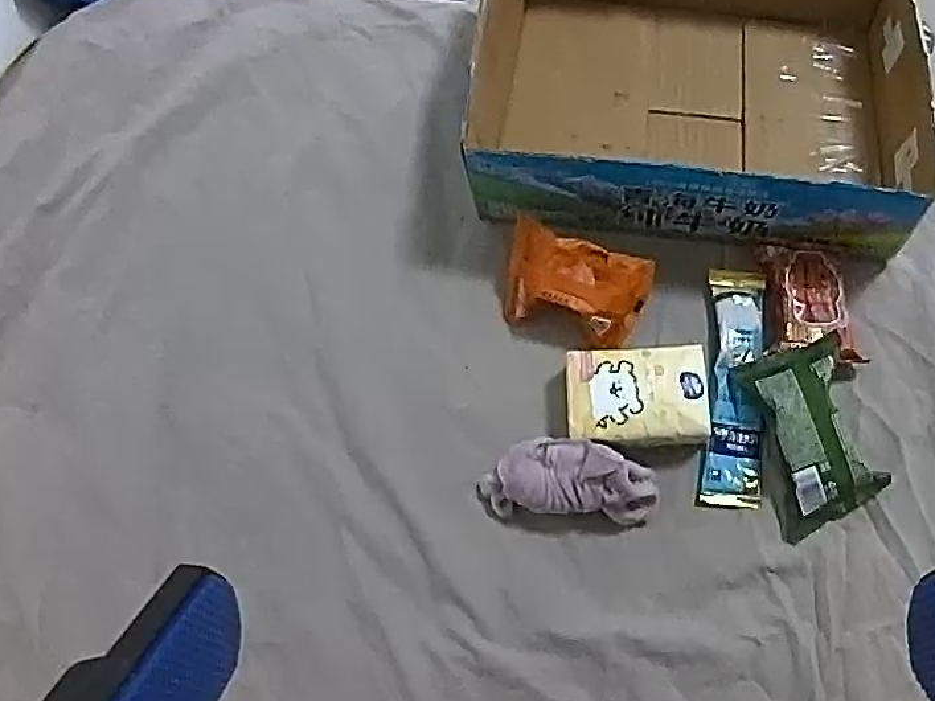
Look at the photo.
Is the yellow tissue pack less than 4cm in width? True or false?

false

With the yellow tissue pack as the goal, is the required motion of the grey cloth at pixel 203,300 to the left or to the right in the image?

right

When the grey cloth at pixel 203,300 is moved to the lilac cloth at pixel 540,474, does it go right or left in the photo?

right

Could you work out how the lilac cloth at pixel 540,474 must move to reach the cardboard box at pixel 665,74, in terms of the camera's left/right, up/down and forward/back? Measure in cm. Positive means right and up and forward.

9.5, 28.9, 16.0

If the robot picked up the cardboard box at pixel 665,74, which way would it have to carry it in the image to reach the grey cloth at pixel 203,300, down or up?

down

